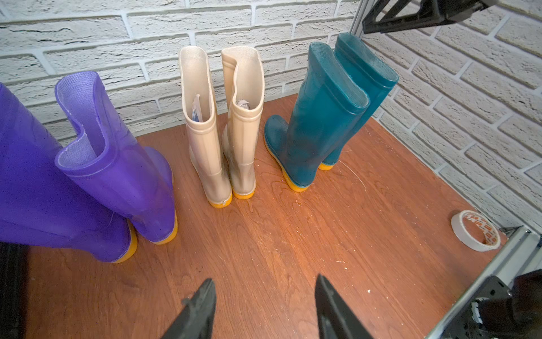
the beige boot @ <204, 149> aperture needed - 0.036 m.
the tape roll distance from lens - 0.471 m.
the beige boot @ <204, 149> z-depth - 0.262 m.
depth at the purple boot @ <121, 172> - 0.206 m.
